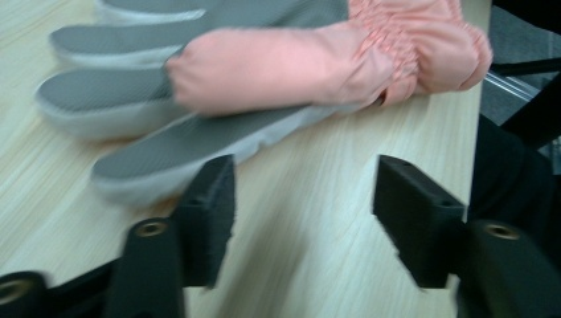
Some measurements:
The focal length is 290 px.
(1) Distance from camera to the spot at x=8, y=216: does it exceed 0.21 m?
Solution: Nope
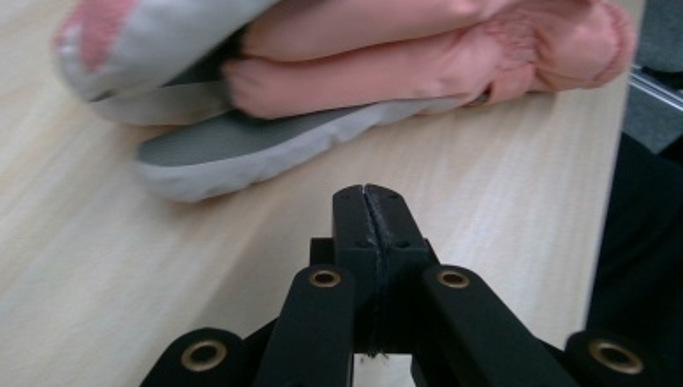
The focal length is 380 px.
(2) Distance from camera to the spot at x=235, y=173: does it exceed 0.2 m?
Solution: Nope
